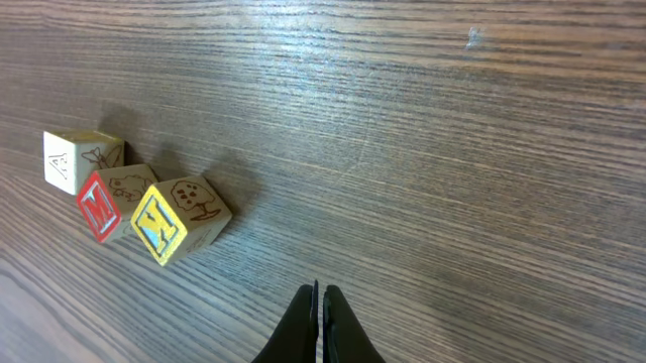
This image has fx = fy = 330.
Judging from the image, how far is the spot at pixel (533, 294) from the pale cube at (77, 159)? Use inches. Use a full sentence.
The distance from the spot at pixel (533, 294) to the pale cube at (77, 159) is 8.7in.
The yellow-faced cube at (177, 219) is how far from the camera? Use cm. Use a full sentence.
The range from the camera to the yellow-faced cube at (177, 219) is 14.5cm.
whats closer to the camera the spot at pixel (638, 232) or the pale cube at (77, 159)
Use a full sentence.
When the spot at pixel (638, 232) and the pale cube at (77, 159) are compared by distance to the camera, the closer is the spot at pixel (638, 232).
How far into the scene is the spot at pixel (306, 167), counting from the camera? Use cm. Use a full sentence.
Measured from the camera, the spot at pixel (306, 167) is 14.6cm away.
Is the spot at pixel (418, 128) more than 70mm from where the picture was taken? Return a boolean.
true
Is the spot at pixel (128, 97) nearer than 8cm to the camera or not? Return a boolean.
false
